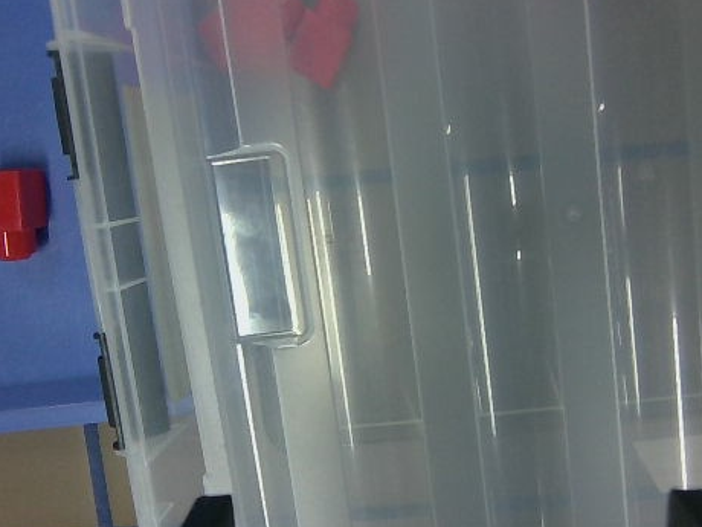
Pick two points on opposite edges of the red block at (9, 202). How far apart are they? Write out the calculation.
Real span ~ 5.8 cm
Opposite edges: (8, 168), (13, 259)
Span in the image = sqrt((13 - 8)**2 + (259 - 168)**2) = 91 px
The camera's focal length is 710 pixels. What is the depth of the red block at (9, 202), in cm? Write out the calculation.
Depth = focal length * real span / span in the image = 710 * 5.8 / 91 = 45.3 cm
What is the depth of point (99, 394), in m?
0.46
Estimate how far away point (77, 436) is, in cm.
48.8
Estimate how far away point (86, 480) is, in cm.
49.4
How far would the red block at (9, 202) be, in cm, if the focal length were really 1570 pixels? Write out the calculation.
Depth = focal length * real span / span in the image = 1570 * 5.8 / 91 = 100.1 cm
